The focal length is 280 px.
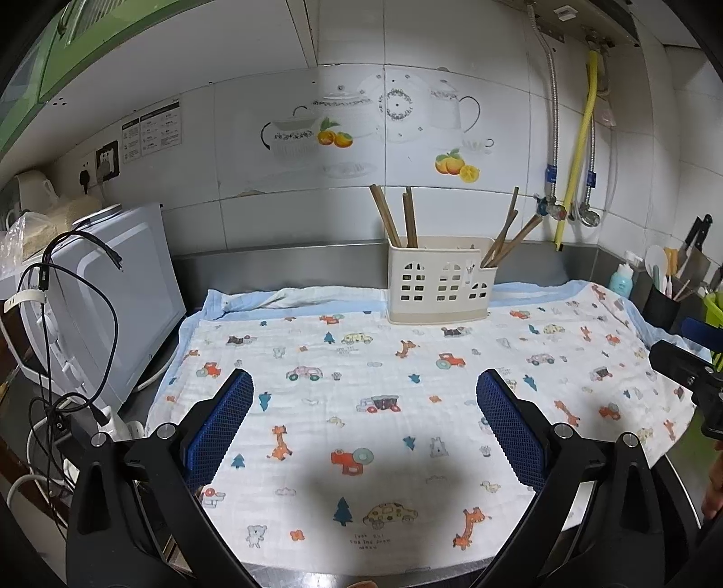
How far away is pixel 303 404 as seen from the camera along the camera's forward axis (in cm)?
33.1

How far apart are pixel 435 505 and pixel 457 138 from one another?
58.9 centimetres

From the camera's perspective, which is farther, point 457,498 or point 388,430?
point 388,430

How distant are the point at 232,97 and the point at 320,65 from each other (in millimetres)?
174

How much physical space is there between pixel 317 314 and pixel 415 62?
53.0 centimetres

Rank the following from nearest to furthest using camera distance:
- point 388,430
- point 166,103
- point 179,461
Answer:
point 179,461 < point 388,430 < point 166,103

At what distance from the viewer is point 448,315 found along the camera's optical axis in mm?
483

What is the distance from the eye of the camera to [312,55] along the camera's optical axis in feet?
1.060

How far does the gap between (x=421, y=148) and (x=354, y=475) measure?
53.5 centimetres

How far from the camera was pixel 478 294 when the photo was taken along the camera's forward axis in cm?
47.1

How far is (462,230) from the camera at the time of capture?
0.565 metres

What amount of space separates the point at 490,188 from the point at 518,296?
0.821ft

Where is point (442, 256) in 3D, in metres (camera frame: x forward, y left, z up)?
(0.425, -0.122, 0.057)

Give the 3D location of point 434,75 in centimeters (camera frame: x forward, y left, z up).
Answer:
(40.5, -13.3, 41.9)

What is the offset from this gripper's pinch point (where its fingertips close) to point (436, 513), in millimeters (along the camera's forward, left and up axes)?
(70, -70, -179)

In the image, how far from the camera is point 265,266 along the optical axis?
528 mm

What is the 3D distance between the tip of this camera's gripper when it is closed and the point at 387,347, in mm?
311

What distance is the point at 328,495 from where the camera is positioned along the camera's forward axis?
22.3 cm

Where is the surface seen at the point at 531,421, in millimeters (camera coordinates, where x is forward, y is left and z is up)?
(70, -53, -41)

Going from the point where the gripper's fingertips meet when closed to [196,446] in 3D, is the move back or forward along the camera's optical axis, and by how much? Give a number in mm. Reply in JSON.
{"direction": "back", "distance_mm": 70}

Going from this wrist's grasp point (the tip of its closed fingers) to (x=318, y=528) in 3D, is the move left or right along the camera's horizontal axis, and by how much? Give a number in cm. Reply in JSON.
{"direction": "left", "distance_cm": 4.3}

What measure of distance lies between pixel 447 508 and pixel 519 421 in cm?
21.8

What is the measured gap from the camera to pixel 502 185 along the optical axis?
0.523 metres

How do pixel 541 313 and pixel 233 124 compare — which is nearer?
pixel 233 124

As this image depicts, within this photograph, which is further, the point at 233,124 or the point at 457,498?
the point at 233,124

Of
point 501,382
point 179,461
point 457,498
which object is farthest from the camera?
point 457,498

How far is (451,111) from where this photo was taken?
0.444 m
